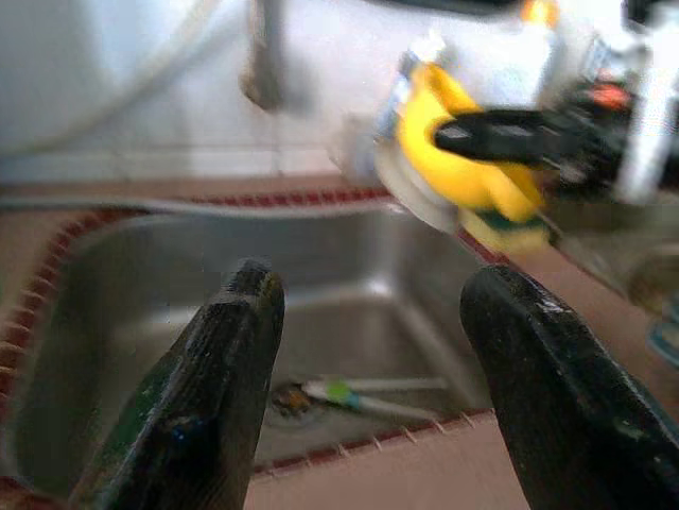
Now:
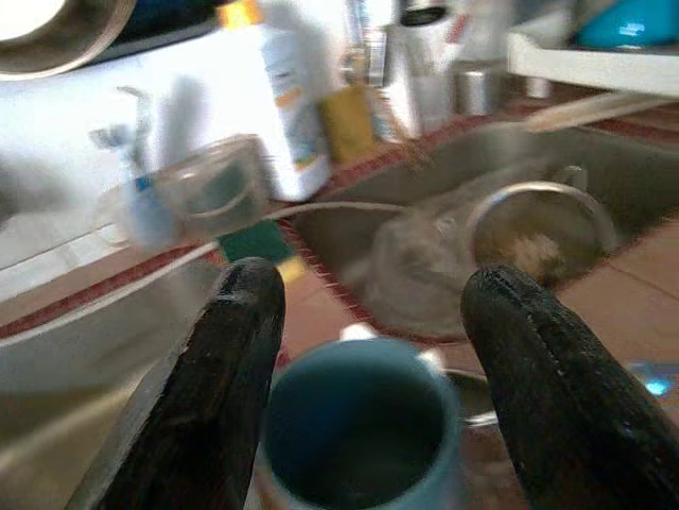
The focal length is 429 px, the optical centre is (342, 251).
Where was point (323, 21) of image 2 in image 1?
[561, 52]
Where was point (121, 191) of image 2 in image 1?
[369, 120]
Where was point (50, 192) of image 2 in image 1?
[301, 98]
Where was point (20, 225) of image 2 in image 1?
[263, 114]
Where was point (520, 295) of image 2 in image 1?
on the gripper
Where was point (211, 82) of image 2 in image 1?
[464, 62]
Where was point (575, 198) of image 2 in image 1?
out of view
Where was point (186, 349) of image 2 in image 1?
on the gripper
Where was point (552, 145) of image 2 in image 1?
out of view
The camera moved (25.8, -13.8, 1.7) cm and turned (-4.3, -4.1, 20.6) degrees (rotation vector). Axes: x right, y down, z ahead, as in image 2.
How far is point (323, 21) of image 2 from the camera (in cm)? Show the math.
Match in image 1: (561, 52)
Lens distortion: small
Corrected for the turn = (561, 52) rotated by (4.3, 4.1, -20.6) degrees = (513, -73)
Shift in x = 513 - 323 = 190 px
Pixels from centre = 513 - 342 = 171 px
Depth = (focal length * move right - pixels from centre * move ahead) / shift = (429 * 25.8 - 171 * 1.7) / 190 = (11068.2 - 290.7) / 190 = 10777.5 / 190 = 56.7 cm
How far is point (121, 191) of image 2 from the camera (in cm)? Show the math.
Match in image 1: (369, 120)
Lens distortion: small
Corrected for the turn = (369, 120) rotated by (4.3, 4.1, -20.6) degrees = (345, 77)
Shift in x = 345 - 121 = 224 px
Pixels from centre = 345 - 342 = 3 px
Depth = (focal length * move right - pixels from centre * move ahead) / shift = (429 * 25.8 - 3 * 1.7) / 224 = (11068.2 - 5.1) / 224 = 11063.1 / 224 = 49.4 cm
